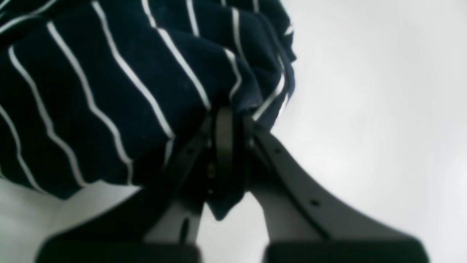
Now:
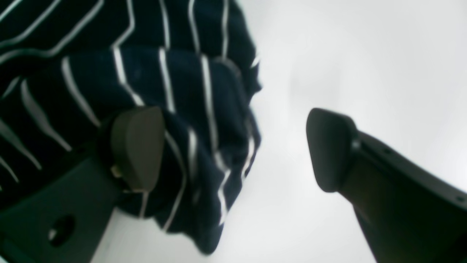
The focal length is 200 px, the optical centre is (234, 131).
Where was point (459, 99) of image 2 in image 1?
out of view
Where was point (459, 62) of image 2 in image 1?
out of view
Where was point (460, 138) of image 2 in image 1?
out of view
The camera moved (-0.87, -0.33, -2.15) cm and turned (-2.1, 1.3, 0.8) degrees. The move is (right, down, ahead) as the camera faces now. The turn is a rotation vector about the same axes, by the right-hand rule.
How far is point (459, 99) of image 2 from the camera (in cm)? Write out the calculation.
Match in image 1: out of view, so can't triangulate
Depth by eye ≈ 22.1 cm
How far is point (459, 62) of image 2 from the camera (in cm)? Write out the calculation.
Match in image 1: out of view, so can't triangulate
Depth by eye ≈ 21.8 cm
